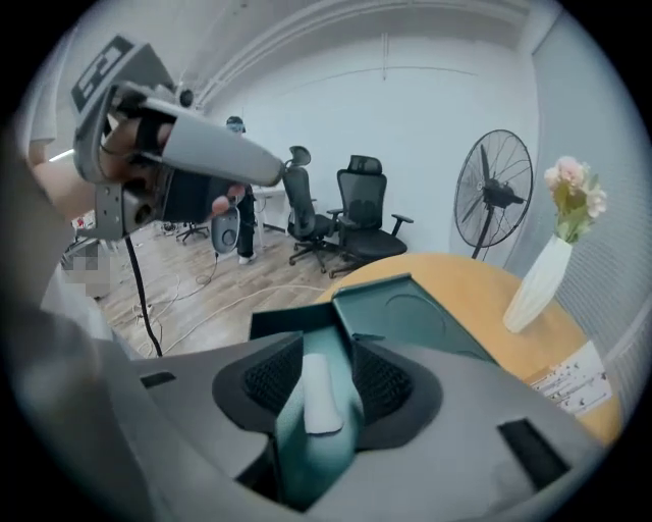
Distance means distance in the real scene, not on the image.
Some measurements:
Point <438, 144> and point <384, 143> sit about 52 centimeters from each other.
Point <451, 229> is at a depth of 124 centimeters.
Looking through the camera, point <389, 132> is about 119 centimeters away.
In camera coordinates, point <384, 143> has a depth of 127 centimeters.
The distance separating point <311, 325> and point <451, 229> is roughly 166 centimeters.
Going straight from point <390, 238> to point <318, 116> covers 166 centimeters.
